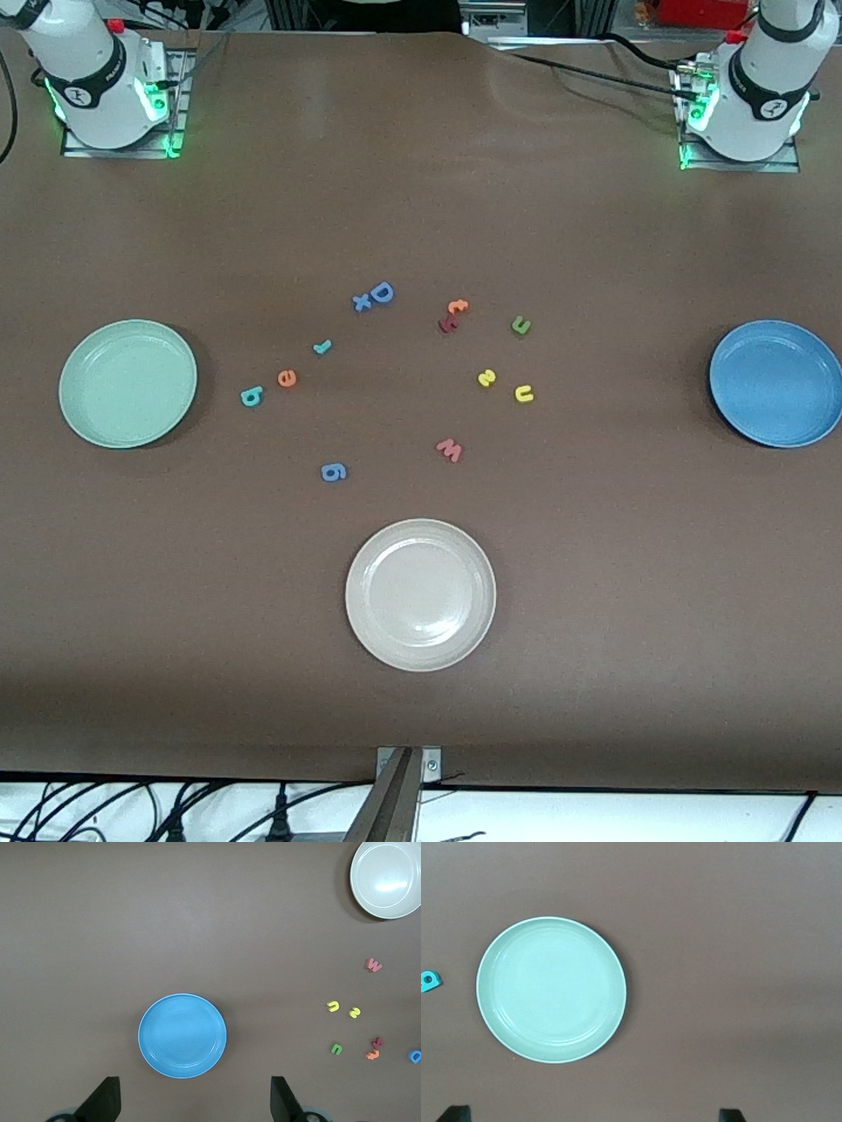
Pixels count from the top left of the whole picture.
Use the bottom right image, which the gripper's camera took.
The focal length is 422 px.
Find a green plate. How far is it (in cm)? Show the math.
Pixel: (552, 988)
Opposite edges: (476, 990), (627, 990)
Size in the image = 627 - 476 = 151 px
Actual size ≈ 20.0 cm
Distance = focal length · actual size / size in the image = 422 · 20.0 / 151 = 55.9 cm
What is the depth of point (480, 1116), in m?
0.621
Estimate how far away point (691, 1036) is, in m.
0.588
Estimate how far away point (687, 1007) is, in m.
0.580
